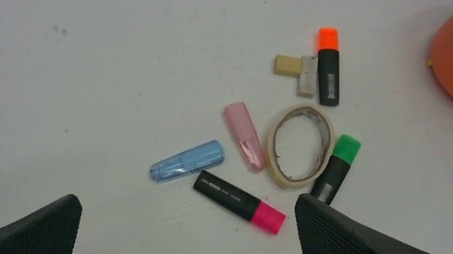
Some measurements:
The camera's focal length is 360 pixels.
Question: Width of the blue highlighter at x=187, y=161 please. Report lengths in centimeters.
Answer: I'd put it at 2.6 centimeters.

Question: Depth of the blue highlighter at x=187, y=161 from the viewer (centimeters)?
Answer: About 40.0 centimeters.

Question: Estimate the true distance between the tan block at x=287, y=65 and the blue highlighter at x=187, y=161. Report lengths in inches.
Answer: Roughly 7.0 inches in a straight line.

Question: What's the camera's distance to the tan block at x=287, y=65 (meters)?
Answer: 0.449 meters, roughly.

